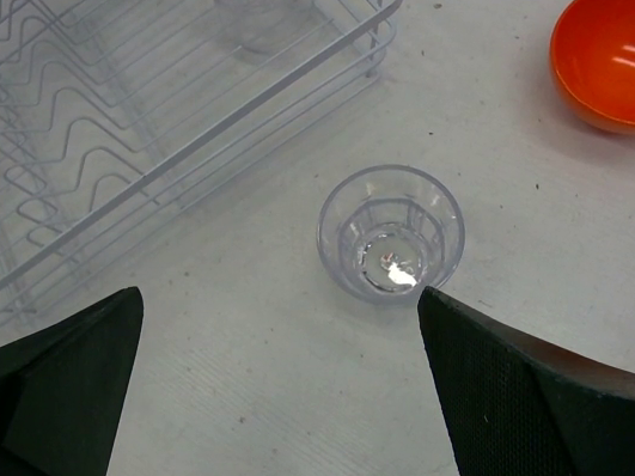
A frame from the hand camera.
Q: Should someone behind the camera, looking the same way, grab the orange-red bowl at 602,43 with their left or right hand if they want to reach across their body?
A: left
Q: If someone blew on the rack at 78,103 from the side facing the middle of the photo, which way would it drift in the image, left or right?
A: left
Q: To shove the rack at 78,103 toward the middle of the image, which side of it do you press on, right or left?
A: left
